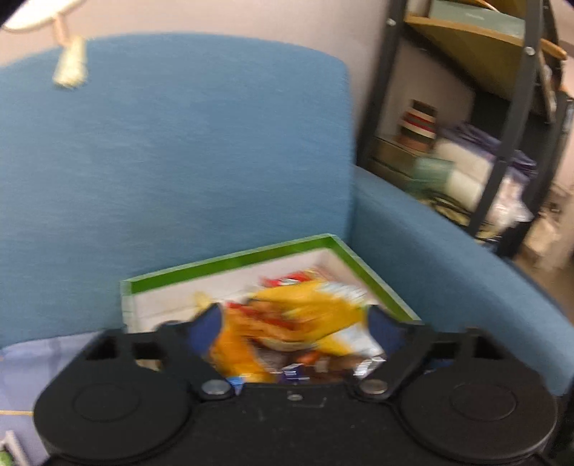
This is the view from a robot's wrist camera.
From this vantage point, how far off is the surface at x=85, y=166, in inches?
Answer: 7.4 in
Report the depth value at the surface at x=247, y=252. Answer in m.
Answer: 0.308 m
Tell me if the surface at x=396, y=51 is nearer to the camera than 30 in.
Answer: Yes
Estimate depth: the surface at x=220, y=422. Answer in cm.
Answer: 4.7 cm
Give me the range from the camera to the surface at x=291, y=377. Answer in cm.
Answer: 19.7 cm
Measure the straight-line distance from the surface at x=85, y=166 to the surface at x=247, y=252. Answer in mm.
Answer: 206 mm
